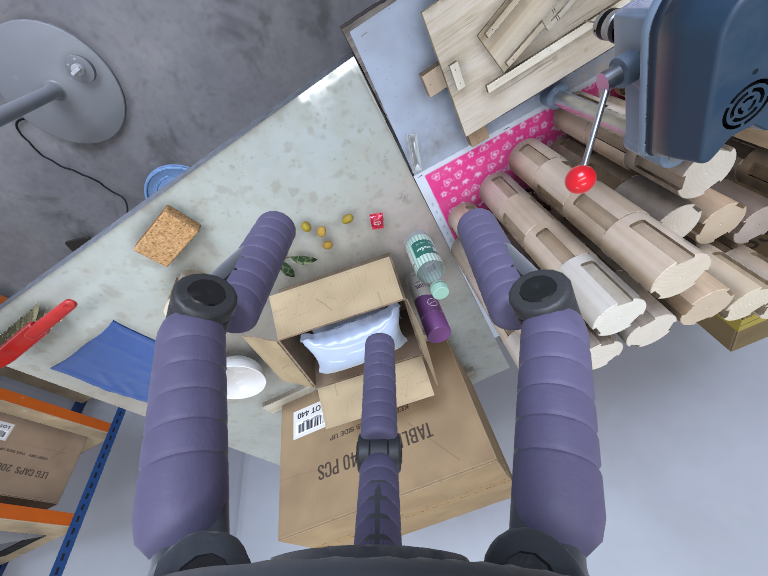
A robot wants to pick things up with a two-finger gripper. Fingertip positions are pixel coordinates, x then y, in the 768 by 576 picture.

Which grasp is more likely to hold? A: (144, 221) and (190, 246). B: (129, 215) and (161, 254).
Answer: A

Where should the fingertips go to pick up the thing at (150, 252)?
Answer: [[145, 220], [190, 246]]

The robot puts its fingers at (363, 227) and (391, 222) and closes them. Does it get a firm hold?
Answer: Yes

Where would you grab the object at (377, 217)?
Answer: [[362, 226], [391, 214]]

